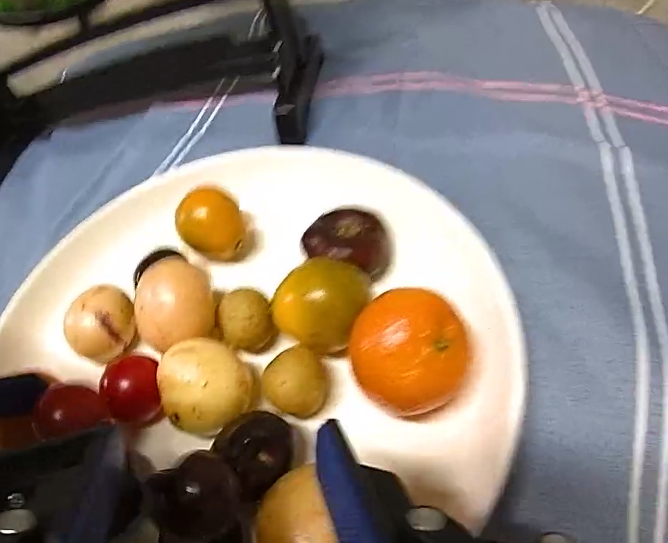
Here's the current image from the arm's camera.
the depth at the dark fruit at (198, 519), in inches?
5.3 inches

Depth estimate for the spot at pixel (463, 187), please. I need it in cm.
24.8 centimetres

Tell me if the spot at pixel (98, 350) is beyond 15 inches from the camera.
no

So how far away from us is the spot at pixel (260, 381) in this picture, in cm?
19.5 centimetres

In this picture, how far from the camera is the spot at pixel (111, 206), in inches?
10.0 inches

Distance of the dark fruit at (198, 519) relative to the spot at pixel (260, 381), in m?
0.071 metres

